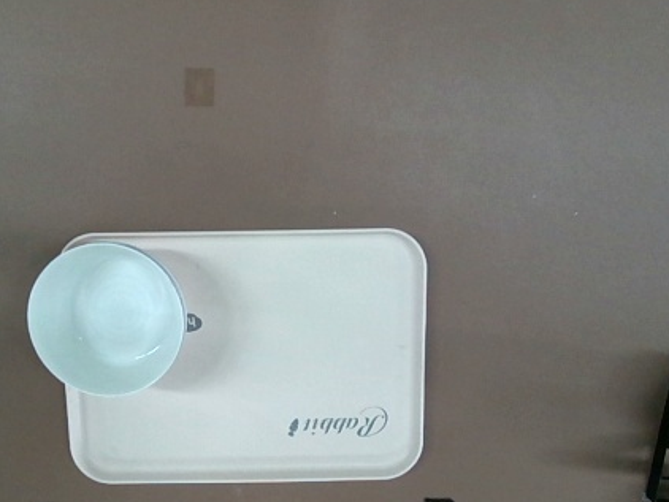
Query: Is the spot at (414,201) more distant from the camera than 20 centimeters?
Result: yes
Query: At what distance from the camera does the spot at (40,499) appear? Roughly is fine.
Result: 52 centimeters
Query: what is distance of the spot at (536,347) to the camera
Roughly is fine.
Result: 54 centimeters
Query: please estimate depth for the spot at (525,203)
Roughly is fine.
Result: 52 centimeters
